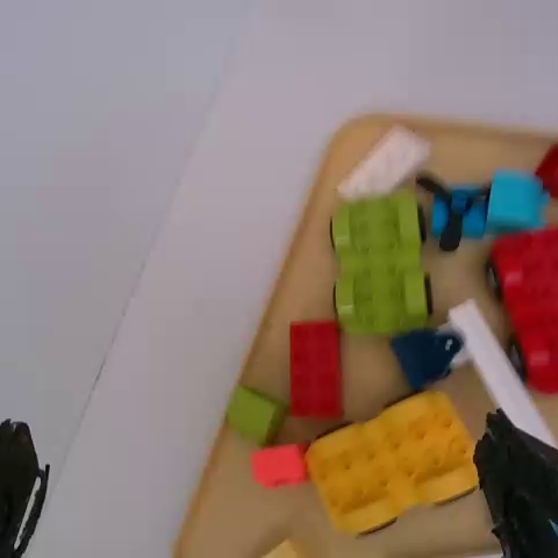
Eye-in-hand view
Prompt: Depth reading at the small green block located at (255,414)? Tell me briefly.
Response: Maybe 0.262 m.

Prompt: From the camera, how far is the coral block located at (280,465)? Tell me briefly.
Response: Estimated at 0.238 m.

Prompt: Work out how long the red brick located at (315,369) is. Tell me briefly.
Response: Best guess, 0.055 m.

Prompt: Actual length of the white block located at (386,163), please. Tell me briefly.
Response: Estimated 0.051 m.

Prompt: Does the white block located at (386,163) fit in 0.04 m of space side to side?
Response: Yep

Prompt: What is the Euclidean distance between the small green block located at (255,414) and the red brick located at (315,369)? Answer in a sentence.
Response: I get 0.044 m.

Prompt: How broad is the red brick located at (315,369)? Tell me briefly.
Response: About 0.029 m, judging by the image.

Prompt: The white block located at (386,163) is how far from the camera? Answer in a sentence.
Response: The camera is 0.262 m from the white block located at (386,163).

